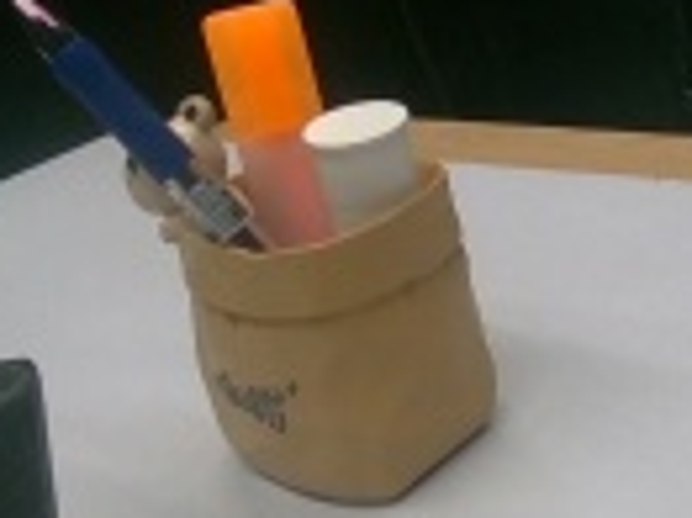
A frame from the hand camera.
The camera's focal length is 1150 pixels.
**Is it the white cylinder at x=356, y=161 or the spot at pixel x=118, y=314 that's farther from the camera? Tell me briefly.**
The spot at pixel x=118, y=314 is deeper.

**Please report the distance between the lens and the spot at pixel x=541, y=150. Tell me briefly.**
The camera is 59.6 cm from the spot at pixel x=541, y=150.

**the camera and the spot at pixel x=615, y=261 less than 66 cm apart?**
Yes

